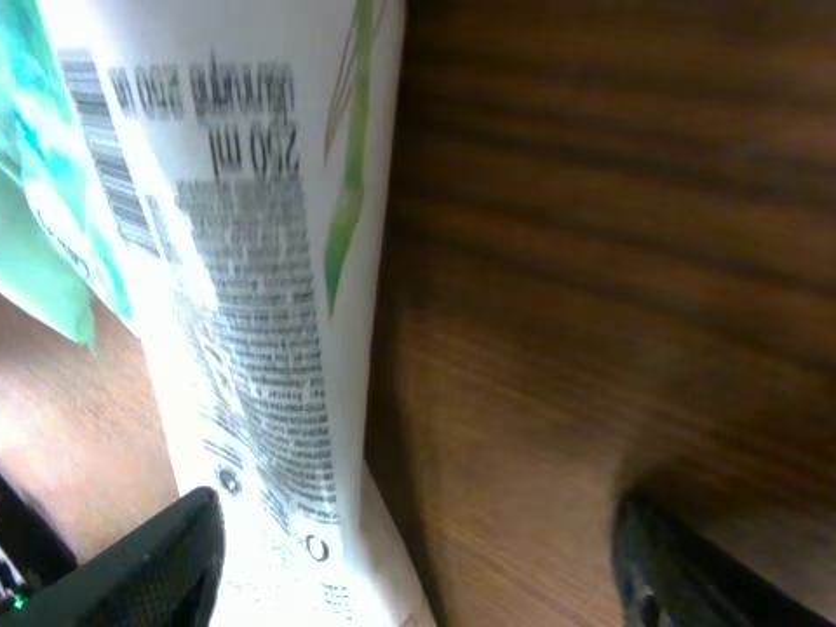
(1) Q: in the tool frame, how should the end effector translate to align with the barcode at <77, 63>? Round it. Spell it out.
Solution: left by four centimetres, then up by seven centimetres
